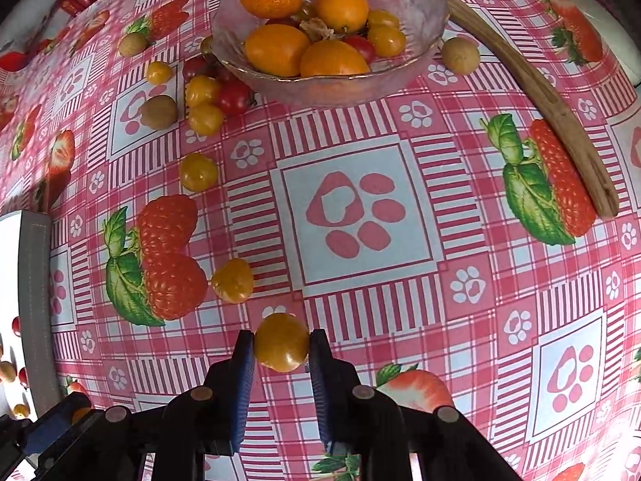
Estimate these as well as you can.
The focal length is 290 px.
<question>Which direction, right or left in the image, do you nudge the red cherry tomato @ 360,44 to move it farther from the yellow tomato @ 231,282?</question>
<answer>Right</answer>
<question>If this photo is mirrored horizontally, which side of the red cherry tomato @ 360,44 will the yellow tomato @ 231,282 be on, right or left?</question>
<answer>Right</answer>
